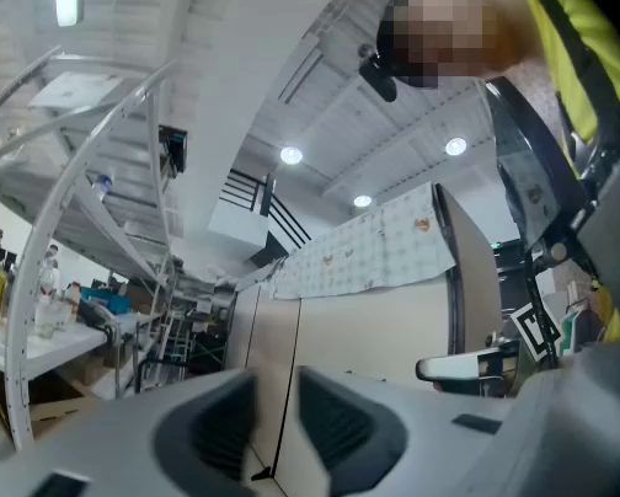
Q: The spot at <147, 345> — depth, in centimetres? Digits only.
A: 139.2
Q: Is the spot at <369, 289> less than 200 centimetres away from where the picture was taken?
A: Yes
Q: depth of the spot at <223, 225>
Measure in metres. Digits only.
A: 2.873
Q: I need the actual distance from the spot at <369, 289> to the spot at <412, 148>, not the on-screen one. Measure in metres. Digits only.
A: 5.445
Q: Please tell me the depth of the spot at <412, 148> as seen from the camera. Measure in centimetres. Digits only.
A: 465.5
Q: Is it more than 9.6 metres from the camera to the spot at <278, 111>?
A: No
